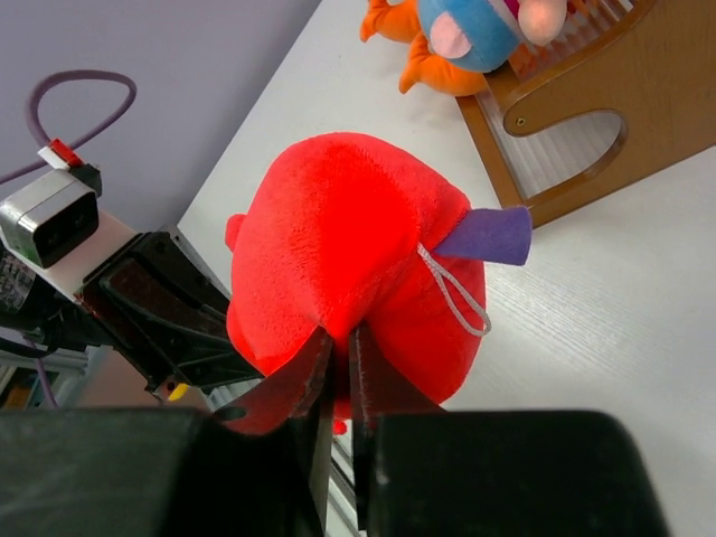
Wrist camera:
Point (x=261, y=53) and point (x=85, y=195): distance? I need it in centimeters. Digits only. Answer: 68.2
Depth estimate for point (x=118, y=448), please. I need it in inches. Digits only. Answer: 1.3
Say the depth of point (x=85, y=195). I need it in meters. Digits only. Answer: 0.239
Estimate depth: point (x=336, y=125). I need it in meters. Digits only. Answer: 0.658
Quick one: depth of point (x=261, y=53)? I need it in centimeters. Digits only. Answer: 81.5
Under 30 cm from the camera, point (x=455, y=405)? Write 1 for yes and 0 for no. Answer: 0
